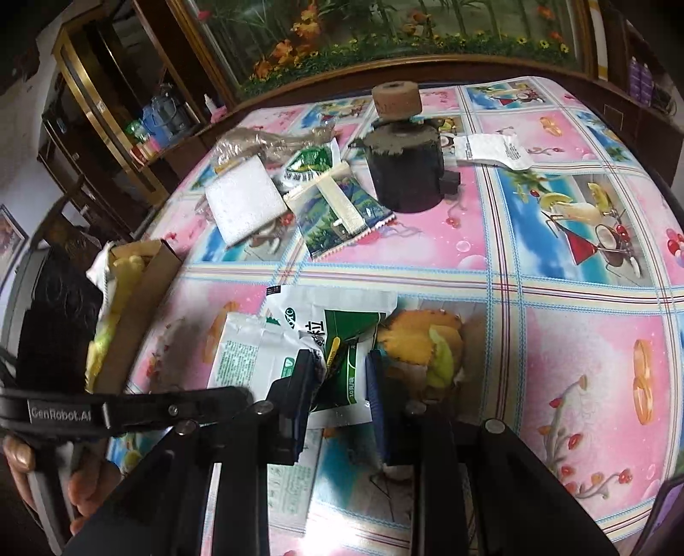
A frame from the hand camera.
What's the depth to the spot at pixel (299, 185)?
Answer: Estimated at 24.7 centimeters.
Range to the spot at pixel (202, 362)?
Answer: I'd say 17.5 centimeters.
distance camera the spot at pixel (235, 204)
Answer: It's about 23.3 centimeters away.
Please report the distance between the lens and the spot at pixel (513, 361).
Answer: Roughly 11.1 centimeters from the viewpoint.
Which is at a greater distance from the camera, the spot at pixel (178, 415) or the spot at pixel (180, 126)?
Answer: Looks like the spot at pixel (180, 126).
